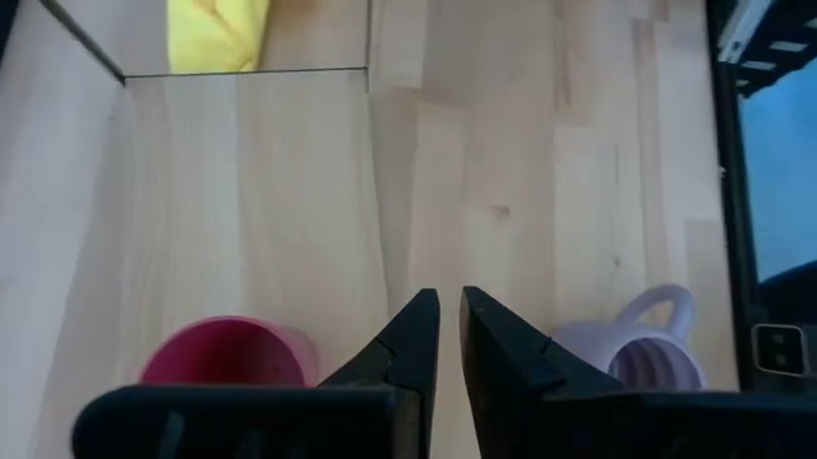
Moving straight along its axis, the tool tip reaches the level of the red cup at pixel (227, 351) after 89 millimeters.
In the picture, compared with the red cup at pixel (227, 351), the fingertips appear higher.
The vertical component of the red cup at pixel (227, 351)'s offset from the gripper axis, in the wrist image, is 79 millimeters down.
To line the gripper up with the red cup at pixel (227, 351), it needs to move 109 millimeters left.
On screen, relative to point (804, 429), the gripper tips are higher.
